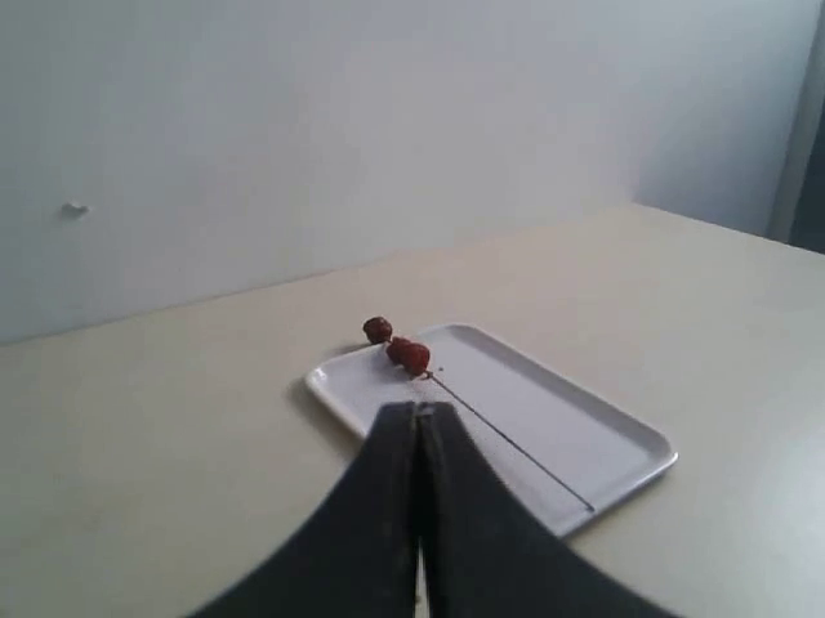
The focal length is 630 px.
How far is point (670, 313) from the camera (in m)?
0.704
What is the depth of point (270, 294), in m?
0.735
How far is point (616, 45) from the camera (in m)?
0.949
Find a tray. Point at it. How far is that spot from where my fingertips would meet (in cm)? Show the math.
Where the fingertips would meet: pixel (419, 449), depth ≈ 12.0 cm
Tray: pixel (591, 453), depth ≈ 47.3 cm
Ahead = object depth - fingertip depth = 47.3 - 12.0 = 35.3 cm
Right of the fingertips ≈ 13.2 cm
Down from the fingertips ≈ 9.7 cm
Distance = √(ahead² + right² + down²) = √(35.3² + 13.2² + 9.7²) = 38.9 cm
